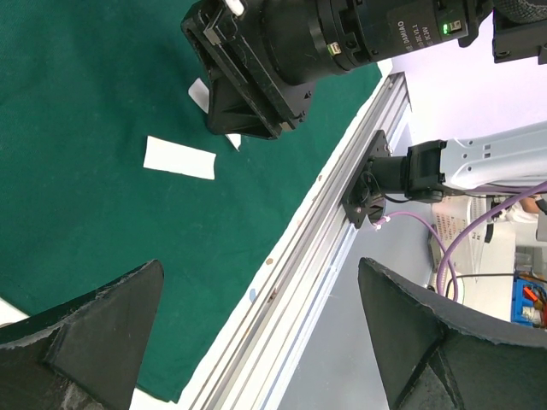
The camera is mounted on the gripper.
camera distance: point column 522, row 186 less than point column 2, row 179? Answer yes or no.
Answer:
No.
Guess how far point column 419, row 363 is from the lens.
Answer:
8.8 cm.
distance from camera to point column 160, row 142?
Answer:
25.9 cm.
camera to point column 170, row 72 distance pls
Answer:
26.4 cm.
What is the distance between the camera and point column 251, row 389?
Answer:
35.7 cm.
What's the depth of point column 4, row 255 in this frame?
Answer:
18.4 cm.
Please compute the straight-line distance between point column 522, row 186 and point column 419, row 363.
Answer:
79.5 cm.
